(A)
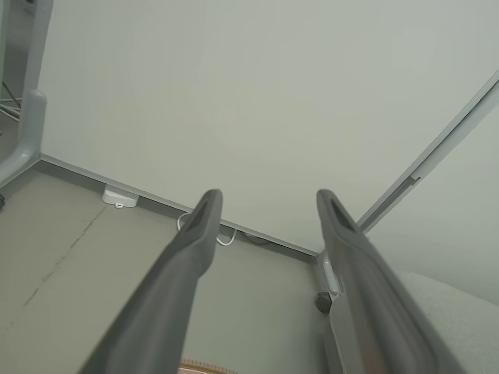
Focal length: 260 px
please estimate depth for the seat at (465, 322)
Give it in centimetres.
47.5
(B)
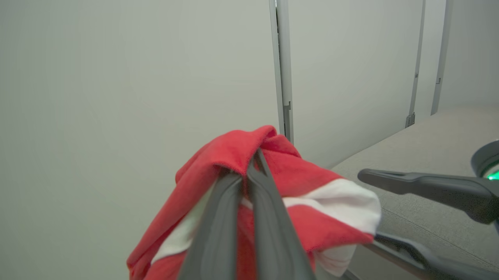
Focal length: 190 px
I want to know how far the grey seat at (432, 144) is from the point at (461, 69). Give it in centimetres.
94.4
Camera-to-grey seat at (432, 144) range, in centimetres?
55.7
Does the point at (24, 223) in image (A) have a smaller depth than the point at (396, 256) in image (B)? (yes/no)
no
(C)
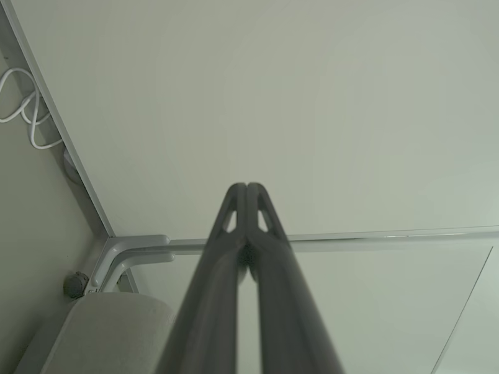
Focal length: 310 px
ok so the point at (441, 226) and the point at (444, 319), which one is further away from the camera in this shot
point at (444, 319)
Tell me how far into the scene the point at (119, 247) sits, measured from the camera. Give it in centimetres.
94.0
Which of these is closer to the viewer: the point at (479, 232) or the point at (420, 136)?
point at (420, 136)
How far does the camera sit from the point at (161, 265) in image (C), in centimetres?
102.4
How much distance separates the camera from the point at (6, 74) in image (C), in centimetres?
63.3
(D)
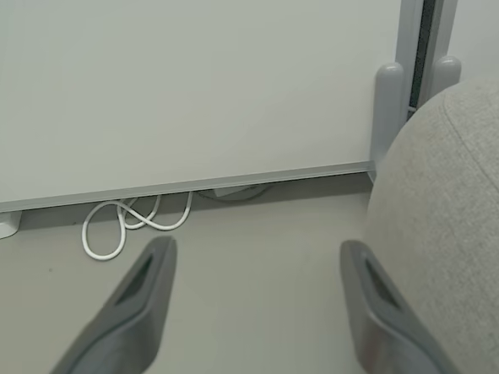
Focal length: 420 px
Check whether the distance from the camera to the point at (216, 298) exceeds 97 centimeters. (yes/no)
no
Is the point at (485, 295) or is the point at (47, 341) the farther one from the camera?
point at (47, 341)
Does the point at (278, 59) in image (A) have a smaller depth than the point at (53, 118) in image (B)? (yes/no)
no
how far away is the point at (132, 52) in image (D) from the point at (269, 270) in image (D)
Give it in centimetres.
36.3
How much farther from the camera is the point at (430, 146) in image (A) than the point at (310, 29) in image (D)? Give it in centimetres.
12.4
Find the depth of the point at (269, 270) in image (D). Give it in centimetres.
62.8
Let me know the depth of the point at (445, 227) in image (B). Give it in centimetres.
32.0
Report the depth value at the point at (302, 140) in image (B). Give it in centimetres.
86.0
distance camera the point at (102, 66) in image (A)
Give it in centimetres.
58.8
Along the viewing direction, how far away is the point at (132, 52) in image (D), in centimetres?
58.0
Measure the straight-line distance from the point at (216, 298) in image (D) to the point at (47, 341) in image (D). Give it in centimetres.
24.5
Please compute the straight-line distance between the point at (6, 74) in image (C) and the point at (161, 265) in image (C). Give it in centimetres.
67.7
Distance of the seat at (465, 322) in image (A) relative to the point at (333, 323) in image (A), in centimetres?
29.0
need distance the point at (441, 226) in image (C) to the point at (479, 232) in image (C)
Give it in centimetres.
10.9
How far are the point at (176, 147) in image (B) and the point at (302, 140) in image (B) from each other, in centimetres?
53.9
